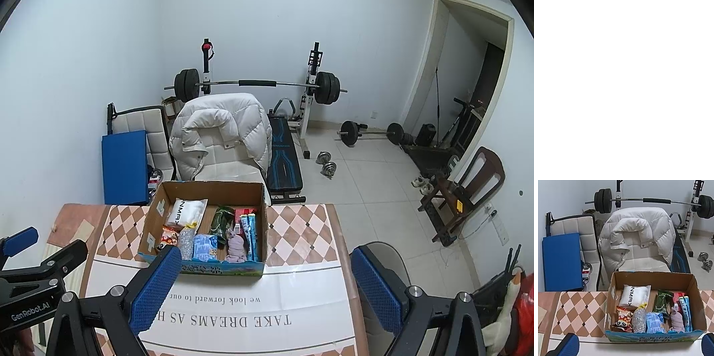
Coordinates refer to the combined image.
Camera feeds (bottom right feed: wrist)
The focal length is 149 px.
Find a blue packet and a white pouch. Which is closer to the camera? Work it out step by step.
Blue packet: pixel (654, 325), depth ≈ 51.7 cm
White pouch: pixel (635, 295), depth ≈ 57.8 cm
Compare the depths: 51.7 < 57.8
Closer to the camera: blue packet
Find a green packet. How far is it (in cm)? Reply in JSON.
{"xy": [664, 305], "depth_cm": 57.6}
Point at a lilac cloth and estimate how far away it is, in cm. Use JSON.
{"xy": [677, 321], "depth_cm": 53.7}
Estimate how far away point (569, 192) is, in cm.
119.6
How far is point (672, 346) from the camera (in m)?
0.526
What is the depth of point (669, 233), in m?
1.110
